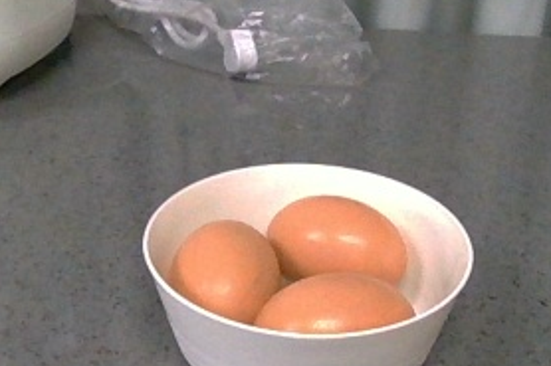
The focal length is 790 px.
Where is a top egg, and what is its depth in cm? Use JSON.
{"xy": [320, 234], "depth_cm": 30.4}
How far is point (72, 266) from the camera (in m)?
0.351
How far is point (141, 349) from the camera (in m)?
0.301
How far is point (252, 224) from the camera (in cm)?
32.5
